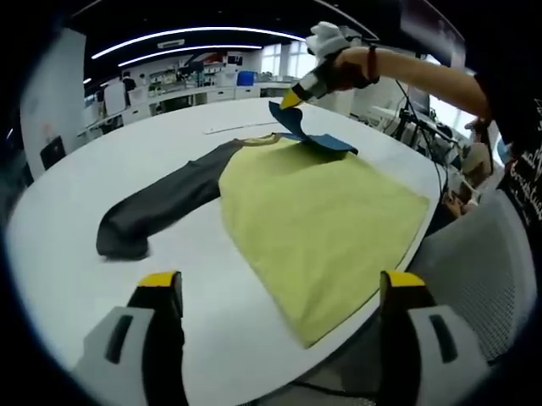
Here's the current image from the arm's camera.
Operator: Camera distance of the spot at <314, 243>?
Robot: 21.1 cm
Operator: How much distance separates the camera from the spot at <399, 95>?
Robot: 300.4 cm
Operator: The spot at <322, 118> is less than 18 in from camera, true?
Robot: no
